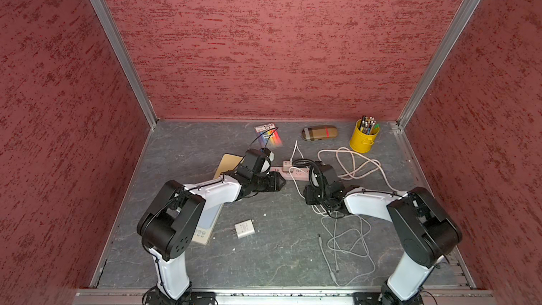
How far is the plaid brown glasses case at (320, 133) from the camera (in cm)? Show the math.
Opposite edges: (301, 133), (338, 133)
Real size ≈ 16.7 cm
Apparent size = 338 - 301 = 37 px
Focal length ≈ 260 px
Depth = focal length × real size / apparent size = 260 × 16.7 / 37 = 117.4 cm
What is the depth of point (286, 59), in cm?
100.8
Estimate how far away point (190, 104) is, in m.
1.19
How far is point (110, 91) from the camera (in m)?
0.93
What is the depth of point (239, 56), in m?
1.00
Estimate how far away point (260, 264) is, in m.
0.83
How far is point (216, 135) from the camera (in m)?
1.18
